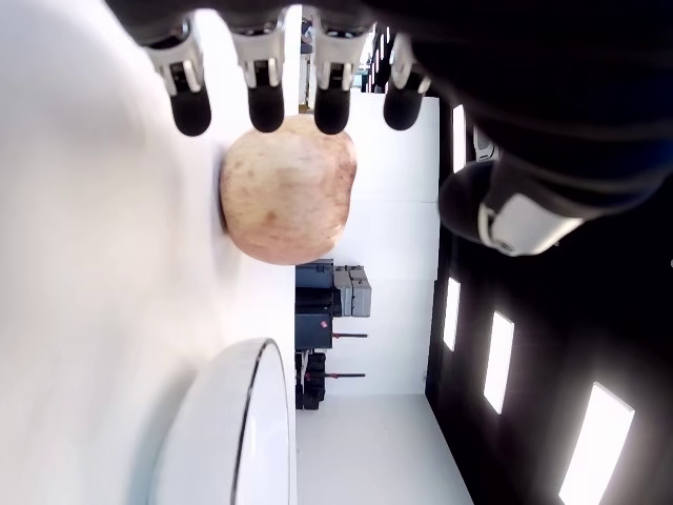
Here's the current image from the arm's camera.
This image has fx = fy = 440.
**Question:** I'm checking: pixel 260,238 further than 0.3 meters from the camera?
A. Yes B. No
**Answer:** B.

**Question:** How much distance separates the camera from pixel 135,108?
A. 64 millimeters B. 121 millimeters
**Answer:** B.

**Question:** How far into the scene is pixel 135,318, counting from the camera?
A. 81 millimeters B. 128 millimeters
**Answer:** B.

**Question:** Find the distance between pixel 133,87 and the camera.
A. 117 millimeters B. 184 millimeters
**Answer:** A.

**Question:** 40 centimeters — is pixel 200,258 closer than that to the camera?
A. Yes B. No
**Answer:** A.

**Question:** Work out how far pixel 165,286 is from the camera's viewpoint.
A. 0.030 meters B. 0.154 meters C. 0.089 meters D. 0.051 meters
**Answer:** B.

